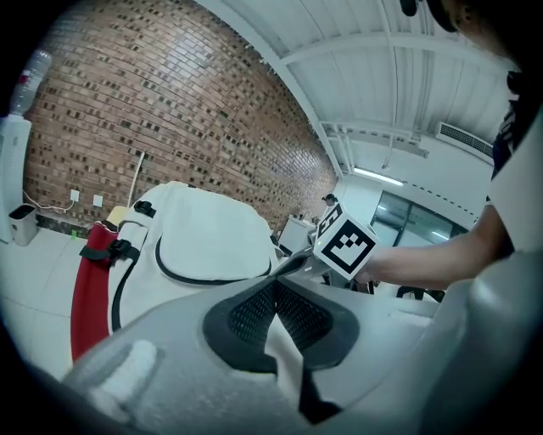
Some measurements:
Pixel column 306, row 226 is more remote from the camera than pixel column 309, row 258 by 213.9 centimeters.
Pixel column 237, row 107 is more remote from the camera than pixel column 246, row 268 by 81.7 centimeters.
Pixel column 246, row 136 is more remote from the camera than pixel column 209, row 146 by 21.2 centimeters.
In the real scene, pixel column 246, row 136 and pixel column 306, row 226 are separated by 177.8 centimeters, point to point.
A string stretched from pixel column 237, row 107 to pixel column 209, row 146 would measure 51.1 centimeters.
The distance between the lens and pixel column 256, row 100 is 114.7 centimeters.
Going straight from pixel column 309, row 258 to pixel column 256, row 100 covers 165.5 centimeters.
